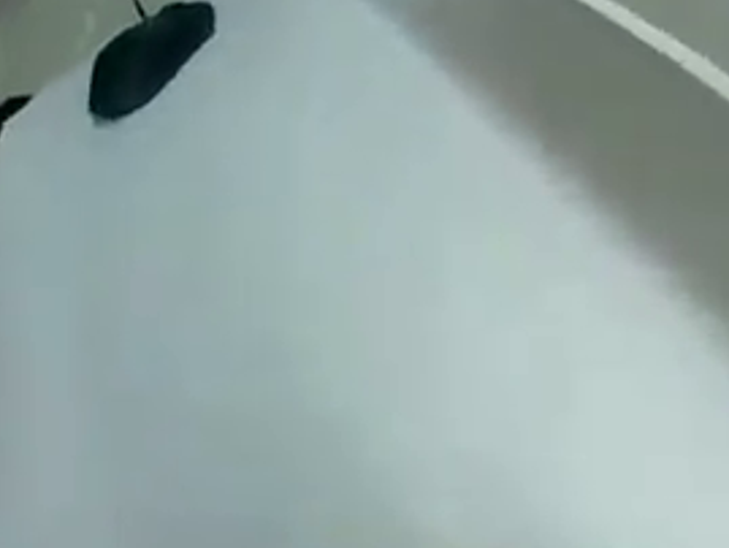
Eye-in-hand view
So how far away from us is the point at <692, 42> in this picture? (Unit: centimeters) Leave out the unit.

19.7

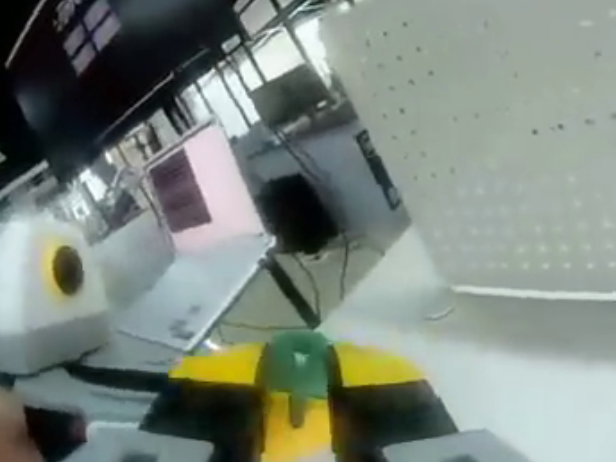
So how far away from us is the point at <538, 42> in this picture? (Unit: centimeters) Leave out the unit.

22.3

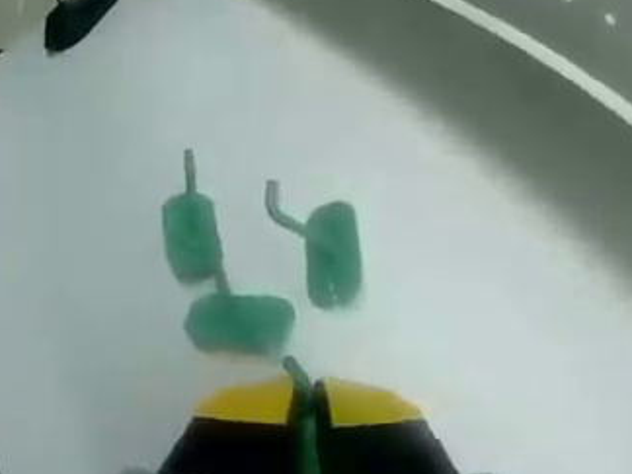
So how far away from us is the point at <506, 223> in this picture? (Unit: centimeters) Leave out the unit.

16.2

